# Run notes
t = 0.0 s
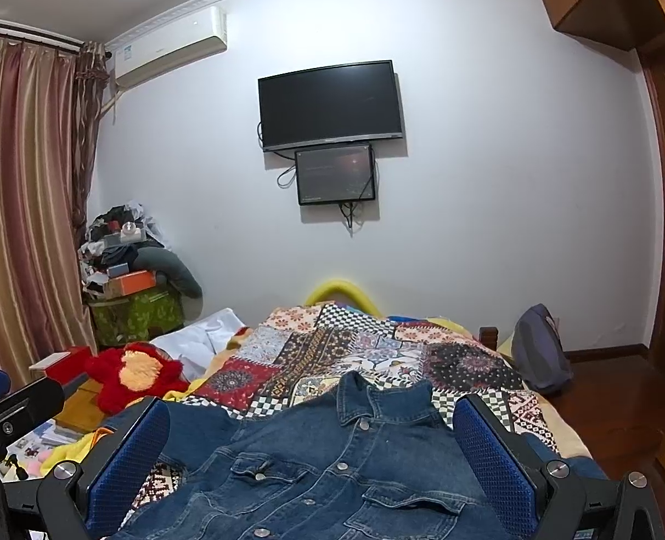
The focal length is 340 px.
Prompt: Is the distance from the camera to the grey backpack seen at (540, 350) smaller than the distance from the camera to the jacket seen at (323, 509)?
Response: no

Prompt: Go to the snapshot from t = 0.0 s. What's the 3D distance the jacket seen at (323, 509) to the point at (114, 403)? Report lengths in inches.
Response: roughly 25.2 inches

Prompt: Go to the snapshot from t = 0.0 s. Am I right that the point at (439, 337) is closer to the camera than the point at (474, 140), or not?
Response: yes

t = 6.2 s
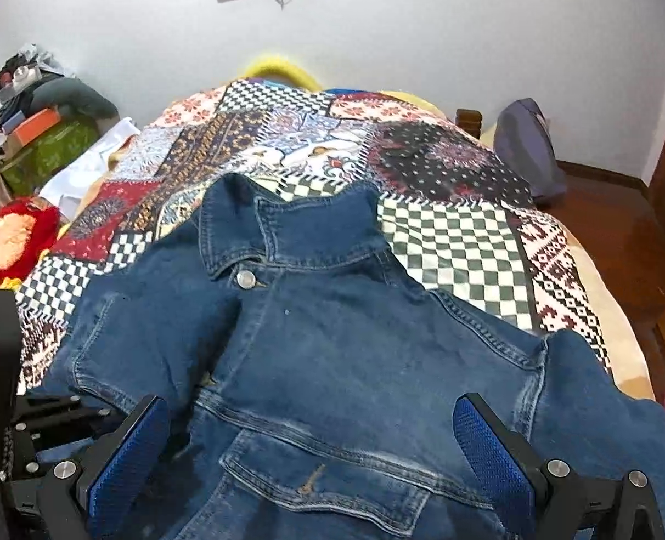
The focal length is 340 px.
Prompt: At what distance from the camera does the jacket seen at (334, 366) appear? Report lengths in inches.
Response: roughly 9.9 inches

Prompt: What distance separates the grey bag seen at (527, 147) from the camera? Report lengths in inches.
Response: roughly 47.5 inches

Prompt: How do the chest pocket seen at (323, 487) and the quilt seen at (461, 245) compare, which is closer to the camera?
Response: the chest pocket

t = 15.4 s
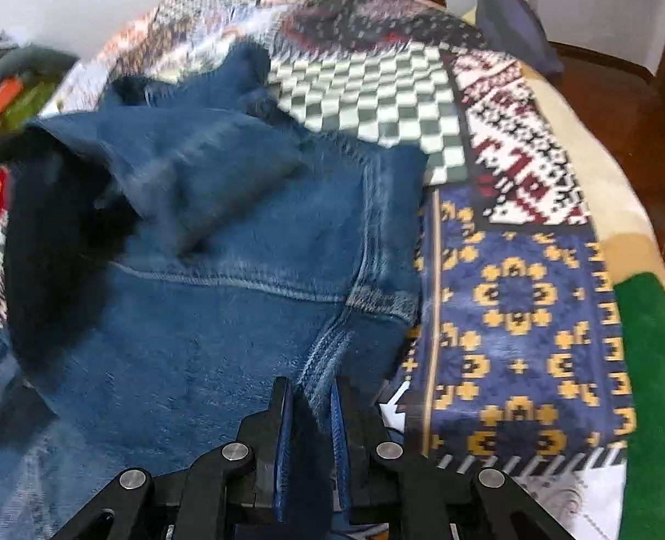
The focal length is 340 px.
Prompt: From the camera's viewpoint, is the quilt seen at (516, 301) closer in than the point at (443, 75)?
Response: yes

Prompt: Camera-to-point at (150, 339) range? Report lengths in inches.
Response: roughly 6.1 inches

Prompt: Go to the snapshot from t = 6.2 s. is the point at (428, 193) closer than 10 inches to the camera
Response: no

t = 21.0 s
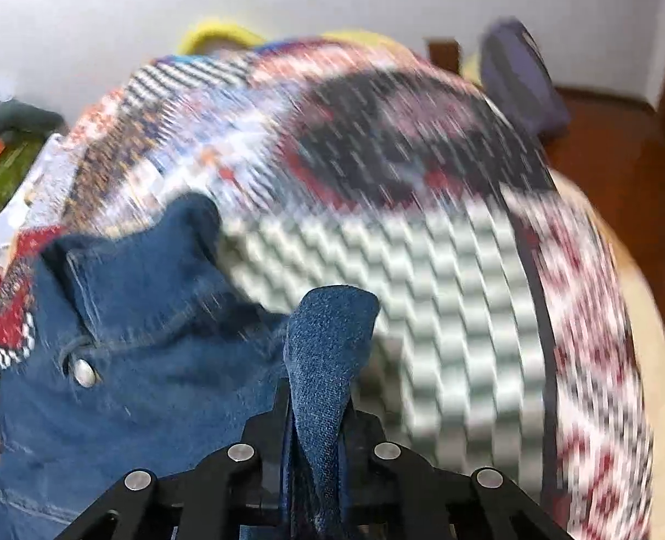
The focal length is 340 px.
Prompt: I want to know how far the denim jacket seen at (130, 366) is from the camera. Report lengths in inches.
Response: roughly 6.9 inches

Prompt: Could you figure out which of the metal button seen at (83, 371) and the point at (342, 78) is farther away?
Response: the point at (342, 78)

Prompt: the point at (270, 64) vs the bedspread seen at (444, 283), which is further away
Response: the point at (270, 64)

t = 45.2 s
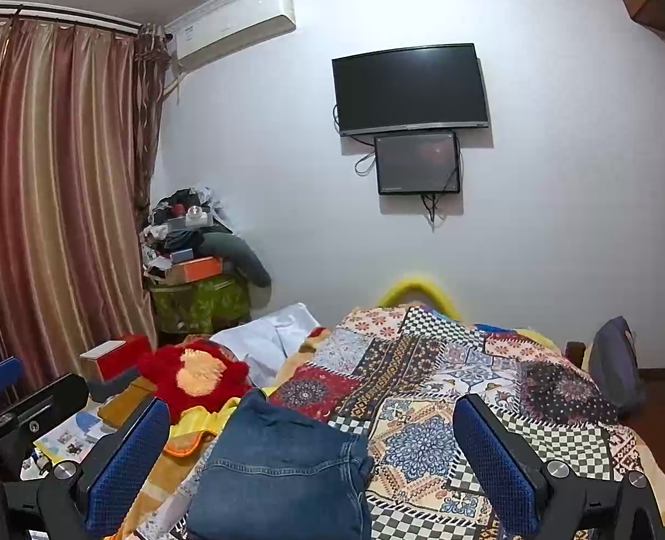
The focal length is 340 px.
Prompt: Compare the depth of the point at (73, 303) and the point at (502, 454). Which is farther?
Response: the point at (73, 303)

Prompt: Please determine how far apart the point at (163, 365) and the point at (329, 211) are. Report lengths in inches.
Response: roughly 50.5 inches

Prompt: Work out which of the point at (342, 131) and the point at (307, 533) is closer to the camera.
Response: the point at (307, 533)

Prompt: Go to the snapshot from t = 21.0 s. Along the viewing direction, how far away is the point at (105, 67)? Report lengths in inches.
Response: roughly 40.2 inches

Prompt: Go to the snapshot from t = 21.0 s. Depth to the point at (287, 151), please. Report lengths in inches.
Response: roughly 10.9 inches

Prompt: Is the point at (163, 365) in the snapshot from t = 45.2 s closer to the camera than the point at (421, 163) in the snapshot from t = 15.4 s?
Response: no

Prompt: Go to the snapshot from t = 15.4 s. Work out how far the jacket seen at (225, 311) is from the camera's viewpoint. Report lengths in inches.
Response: roughly 6.3 inches

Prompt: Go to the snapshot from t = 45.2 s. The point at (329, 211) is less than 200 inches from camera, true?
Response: yes

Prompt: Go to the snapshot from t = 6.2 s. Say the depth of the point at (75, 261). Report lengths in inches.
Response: roughly 16.4 inches

